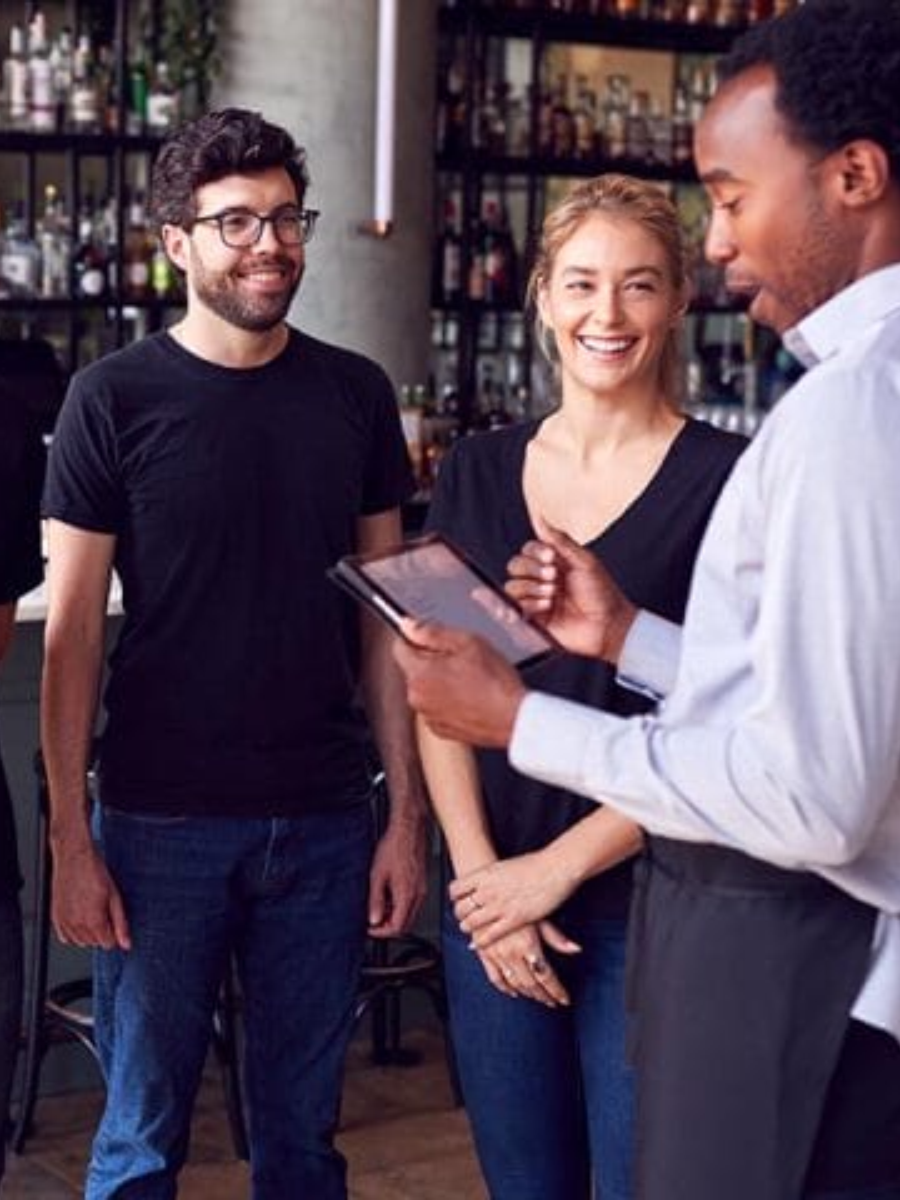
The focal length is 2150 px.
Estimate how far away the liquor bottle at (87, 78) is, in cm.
698.0
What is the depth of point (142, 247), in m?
7.164
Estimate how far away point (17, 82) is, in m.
6.918
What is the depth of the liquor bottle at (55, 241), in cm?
704.3
